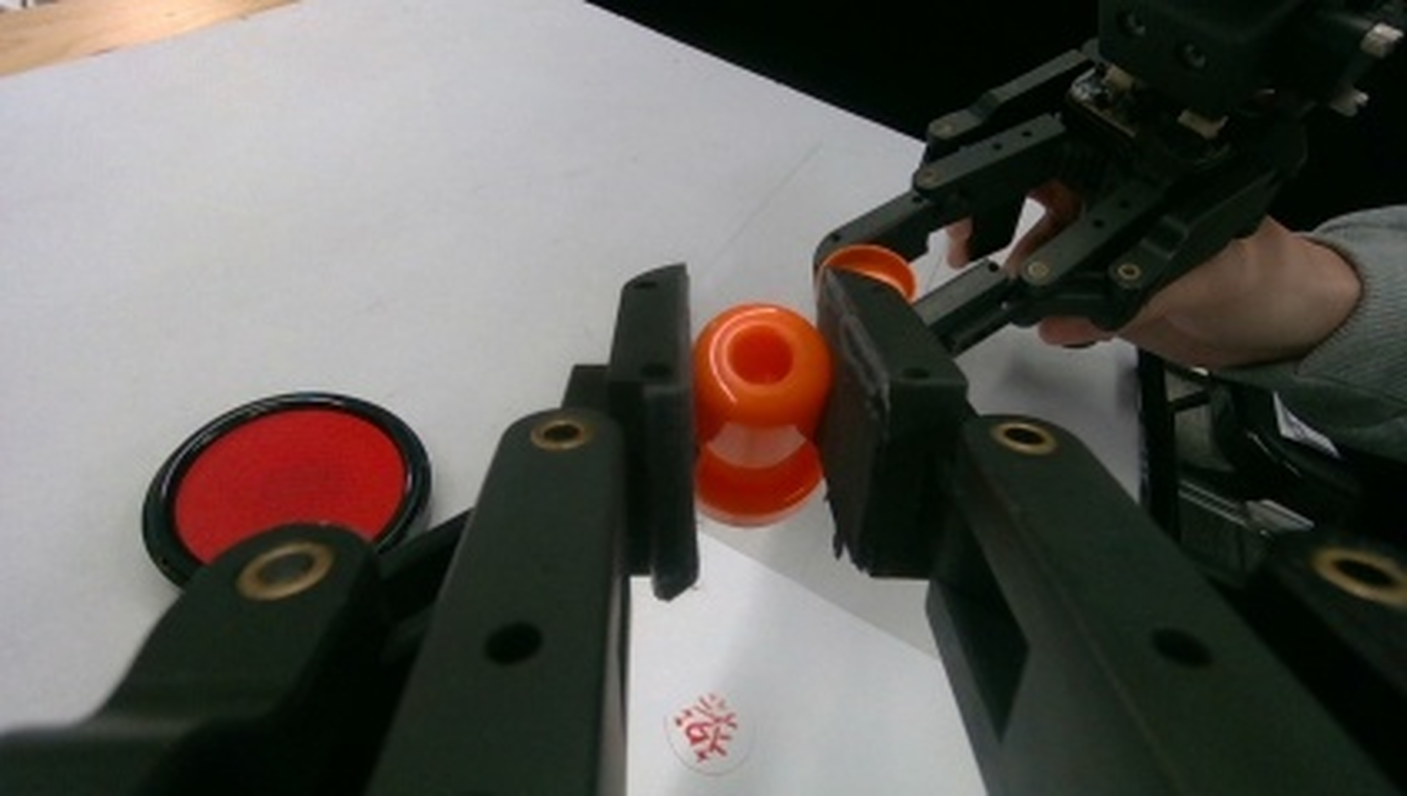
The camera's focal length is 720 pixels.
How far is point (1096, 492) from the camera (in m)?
0.07
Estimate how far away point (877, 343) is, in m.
0.09
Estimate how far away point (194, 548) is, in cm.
17.4
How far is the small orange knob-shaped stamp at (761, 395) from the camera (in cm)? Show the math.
Real span ≈ 3.1 cm
Opposite edges: (761, 306), (761, 522)
Apparent span = 522 - 306 = 216 px
Depth = focal length × real span / apparent span = 720 × 3.1 / 216 = 10.3 cm
